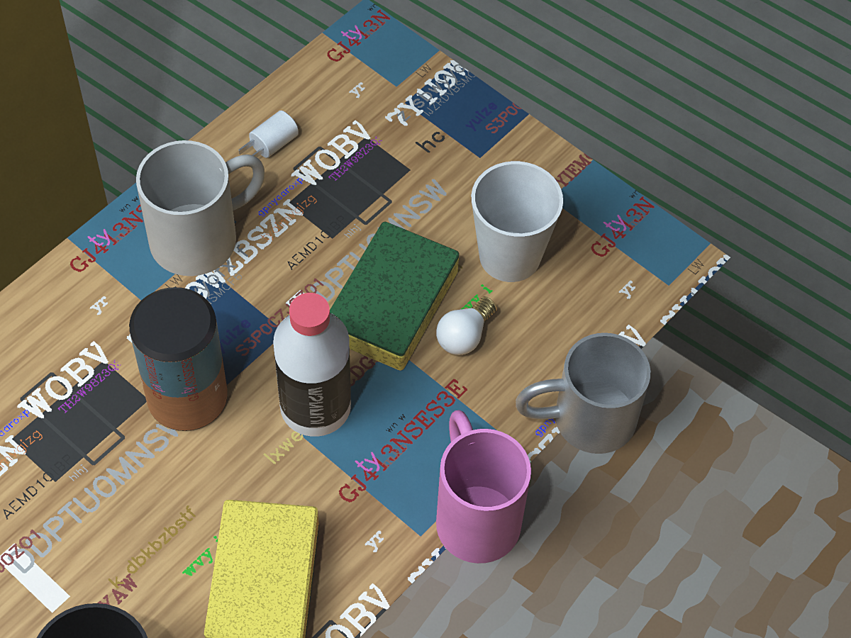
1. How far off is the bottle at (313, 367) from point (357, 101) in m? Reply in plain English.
Straight line: 0.36m.
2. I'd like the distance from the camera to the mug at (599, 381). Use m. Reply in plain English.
Approximately 1.39m.
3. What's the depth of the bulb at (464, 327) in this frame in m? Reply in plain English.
Maybe 1.38m.
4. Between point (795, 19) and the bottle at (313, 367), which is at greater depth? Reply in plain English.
Farther: point (795, 19)
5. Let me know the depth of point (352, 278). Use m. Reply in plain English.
Somewhere near 1.41m.
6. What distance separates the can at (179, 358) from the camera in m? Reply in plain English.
Roughly 1.26m.
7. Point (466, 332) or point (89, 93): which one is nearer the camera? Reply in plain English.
Point (466, 332) sits closer.
